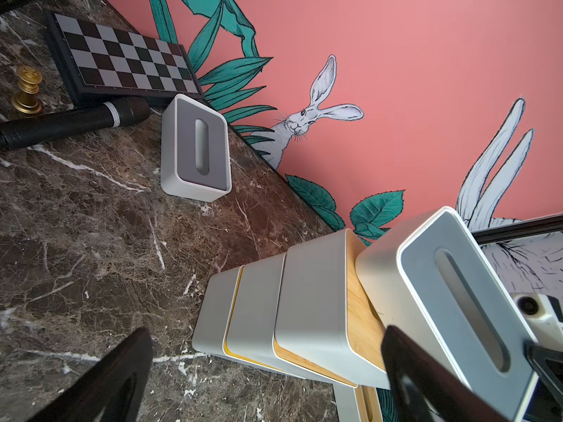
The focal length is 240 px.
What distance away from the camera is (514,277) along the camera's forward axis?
29.44 inches

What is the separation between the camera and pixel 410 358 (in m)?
0.082

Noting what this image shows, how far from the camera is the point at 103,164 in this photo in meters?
0.356

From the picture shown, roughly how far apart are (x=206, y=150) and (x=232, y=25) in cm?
25.6

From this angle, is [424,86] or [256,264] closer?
[256,264]

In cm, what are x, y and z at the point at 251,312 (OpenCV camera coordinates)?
(-4.3, 13.1, 32.8)

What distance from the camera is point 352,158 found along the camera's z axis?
2.285 feet

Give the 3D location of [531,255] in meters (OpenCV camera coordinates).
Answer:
(0.725, 0.121, 0.751)

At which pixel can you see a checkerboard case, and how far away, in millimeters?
(122, 62), 386 millimeters

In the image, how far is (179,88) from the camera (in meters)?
0.469

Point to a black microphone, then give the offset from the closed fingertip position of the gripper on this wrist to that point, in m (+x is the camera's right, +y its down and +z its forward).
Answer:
(53, 126), offset (-0.301, -0.155, 0.198)

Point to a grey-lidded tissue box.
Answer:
[451,292]

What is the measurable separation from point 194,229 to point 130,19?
45.6 cm

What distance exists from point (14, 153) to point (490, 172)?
3.254ft

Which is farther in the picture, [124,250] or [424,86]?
[424,86]

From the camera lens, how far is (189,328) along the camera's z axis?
15.44 inches

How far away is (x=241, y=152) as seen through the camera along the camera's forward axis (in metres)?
0.620

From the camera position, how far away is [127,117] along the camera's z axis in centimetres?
37.4

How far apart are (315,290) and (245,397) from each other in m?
0.307

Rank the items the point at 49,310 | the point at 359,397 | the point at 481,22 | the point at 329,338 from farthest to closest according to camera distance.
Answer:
1. the point at 359,397
2. the point at 481,22
3. the point at 49,310
4. the point at 329,338
